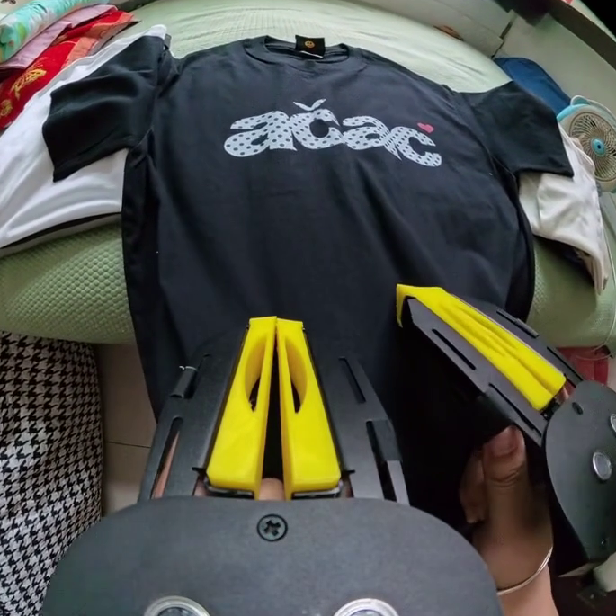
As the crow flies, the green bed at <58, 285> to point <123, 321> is 0.096 meters.
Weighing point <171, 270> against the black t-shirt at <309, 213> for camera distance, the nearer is point <171, 270>.
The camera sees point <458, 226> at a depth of 0.280 meters.
